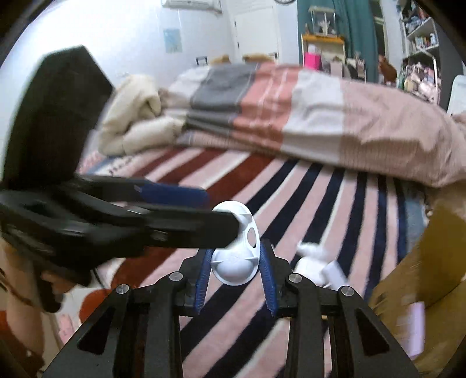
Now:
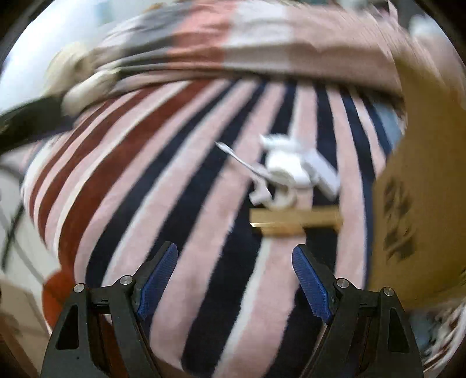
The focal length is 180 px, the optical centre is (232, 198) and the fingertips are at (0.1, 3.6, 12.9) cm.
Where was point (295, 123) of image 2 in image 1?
[329, 226]
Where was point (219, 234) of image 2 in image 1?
[251, 310]
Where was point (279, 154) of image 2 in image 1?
[307, 261]
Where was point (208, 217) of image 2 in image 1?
[246, 298]
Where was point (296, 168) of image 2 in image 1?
[315, 275]
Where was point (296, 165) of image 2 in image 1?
[316, 272]
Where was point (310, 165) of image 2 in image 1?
[326, 275]
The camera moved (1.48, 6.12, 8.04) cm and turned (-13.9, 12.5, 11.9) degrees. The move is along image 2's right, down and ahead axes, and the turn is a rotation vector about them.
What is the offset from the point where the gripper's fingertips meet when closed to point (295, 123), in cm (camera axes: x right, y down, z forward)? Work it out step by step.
Same point in image 1: (329, 226)
Lens distortion: too large to triangulate
Depth by eye: about 25.0 cm
Right of the camera: about 9.9 cm
Down from the camera: about -11.8 cm
Offset = (right, down, depth) - fingertips = (9.9, -11.8, 25.0) - (0.1, 3.6, 12.9) = (9.8, -15.4, 12.1) cm
Is that point where the fingertips would close? no
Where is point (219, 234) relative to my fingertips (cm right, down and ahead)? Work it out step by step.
Same point in image 1: (251, 310)
Lens distortion: too large to triangulate
Depth by eye: about 16.3 cm
Right of the camera = (x - centre x) * depth / focal length = (219 - 232) * 16.3 / 180 = -1.2 cm
Down from the camera = (y - centre y) * depth / focal length = (234 - 198) * 16.3 / 180 = 3.3 cm
Offset = (right, down, depth) - fingertips = (-1.2, 3.3, 16.3) - (0.1, 3.6, 12.9) = (-1.3, -0.3, 3.4) cm
Is that point where the fingertips would close? no
